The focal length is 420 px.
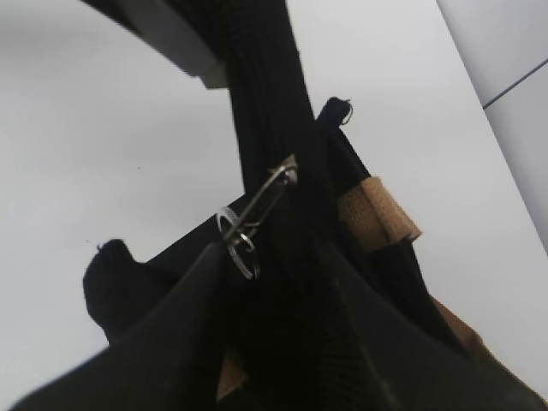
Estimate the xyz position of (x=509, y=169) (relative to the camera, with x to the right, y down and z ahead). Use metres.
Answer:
(0.214, -0.018, 0.387)

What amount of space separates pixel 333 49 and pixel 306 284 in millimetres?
310

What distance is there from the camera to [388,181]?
0.36m

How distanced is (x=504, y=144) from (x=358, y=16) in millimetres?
184

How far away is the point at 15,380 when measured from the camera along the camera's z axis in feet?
0.88

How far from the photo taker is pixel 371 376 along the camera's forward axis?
0.06 meters

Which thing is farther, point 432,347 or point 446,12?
point 446,12

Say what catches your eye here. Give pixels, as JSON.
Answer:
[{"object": "ring", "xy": [244, 230]}]

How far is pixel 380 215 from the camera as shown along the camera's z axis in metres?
0.16

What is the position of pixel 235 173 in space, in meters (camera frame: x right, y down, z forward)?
(-0.032, -0.013, 0.335)

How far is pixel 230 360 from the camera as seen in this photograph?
0.13 m

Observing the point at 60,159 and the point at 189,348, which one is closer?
the point at 189,348

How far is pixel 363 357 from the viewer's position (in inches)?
2.70

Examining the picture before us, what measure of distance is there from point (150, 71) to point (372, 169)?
201 millimetres

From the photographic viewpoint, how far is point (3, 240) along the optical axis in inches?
11.44

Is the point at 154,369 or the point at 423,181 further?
the point at 423,181

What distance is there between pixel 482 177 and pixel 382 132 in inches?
3.88

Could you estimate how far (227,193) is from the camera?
0.33m
